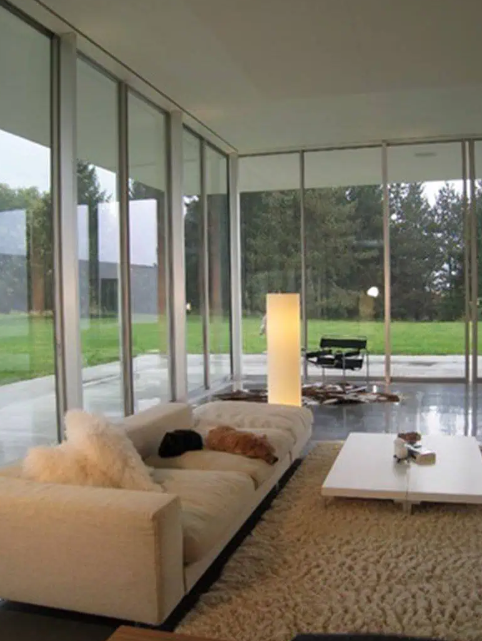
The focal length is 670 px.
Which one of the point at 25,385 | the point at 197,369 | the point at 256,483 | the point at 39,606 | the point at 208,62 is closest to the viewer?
the point at 39,606

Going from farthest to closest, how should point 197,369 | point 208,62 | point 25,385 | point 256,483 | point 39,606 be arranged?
point 197,369, point 208,62, point 25,385, point 256,483, point 39,606

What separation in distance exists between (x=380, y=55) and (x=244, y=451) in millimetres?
4133

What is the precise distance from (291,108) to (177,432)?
5.30 m

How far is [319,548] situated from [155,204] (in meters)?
5.34

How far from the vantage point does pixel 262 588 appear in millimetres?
3005

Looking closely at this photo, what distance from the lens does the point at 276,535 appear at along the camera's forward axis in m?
3.64

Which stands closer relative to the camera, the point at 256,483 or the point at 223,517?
the point at 223,517

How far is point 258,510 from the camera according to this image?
4089 mm

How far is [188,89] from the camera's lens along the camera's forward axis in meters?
7.35

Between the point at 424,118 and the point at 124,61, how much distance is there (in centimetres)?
435

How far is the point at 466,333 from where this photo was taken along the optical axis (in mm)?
10264

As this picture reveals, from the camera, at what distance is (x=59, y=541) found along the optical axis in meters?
2.62

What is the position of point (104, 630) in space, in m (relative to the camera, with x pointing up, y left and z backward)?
(-1.25, 0.55, -2.68)

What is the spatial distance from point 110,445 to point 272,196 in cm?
854

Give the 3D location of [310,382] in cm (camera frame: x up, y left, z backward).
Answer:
(-96, -106, -1024)

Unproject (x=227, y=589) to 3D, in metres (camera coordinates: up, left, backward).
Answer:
(-1.21, 0.06, -3.00)

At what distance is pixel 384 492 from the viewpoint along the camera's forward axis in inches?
151

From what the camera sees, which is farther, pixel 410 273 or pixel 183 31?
pixel 410 273

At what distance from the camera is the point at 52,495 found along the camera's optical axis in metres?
2.72

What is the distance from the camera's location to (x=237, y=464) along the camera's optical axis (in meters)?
3.83

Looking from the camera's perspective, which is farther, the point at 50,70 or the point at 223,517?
the point at 50,70

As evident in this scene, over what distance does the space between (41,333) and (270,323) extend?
2001 mm
